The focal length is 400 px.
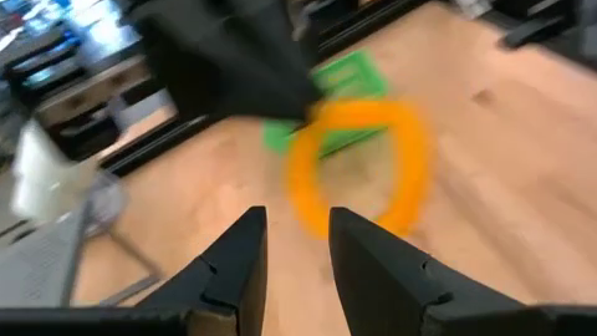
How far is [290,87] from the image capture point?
13.9 centimetres

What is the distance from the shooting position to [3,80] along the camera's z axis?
15.3 cm

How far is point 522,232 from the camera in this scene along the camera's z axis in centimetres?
33.3

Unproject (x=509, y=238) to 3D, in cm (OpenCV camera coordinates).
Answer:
(16.5, 5.5, 33.5)

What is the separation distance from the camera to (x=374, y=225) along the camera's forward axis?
93mm

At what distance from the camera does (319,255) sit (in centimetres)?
40.3

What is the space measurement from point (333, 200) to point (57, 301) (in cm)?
27.5

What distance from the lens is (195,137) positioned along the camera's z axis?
0.676 meters

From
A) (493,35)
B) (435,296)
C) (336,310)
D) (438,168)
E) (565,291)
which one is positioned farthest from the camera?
(493,35)

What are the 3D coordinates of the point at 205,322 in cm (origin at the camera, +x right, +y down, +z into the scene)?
(-1.0, 1.6, 4.1)

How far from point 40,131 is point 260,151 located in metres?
0.405

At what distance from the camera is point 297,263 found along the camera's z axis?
0.407m

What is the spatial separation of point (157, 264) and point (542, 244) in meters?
0.404

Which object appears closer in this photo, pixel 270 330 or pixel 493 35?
pixel 270 330

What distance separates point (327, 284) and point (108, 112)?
26.1cm

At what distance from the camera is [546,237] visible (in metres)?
0.324

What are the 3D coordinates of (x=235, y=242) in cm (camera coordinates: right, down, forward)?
(-1.3, 1.5, 8.2)

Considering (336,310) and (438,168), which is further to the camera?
(438,168)

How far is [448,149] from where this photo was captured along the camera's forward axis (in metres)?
0.424

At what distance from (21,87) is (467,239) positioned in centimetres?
33.2

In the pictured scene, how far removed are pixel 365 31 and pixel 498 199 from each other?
1.276ft

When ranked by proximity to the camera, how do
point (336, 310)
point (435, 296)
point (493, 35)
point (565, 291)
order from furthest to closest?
1. point (493, 35)
2. point (336, 310)
3. point (565, 291)
4. point (435, 296)

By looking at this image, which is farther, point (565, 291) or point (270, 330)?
point (270, 330)
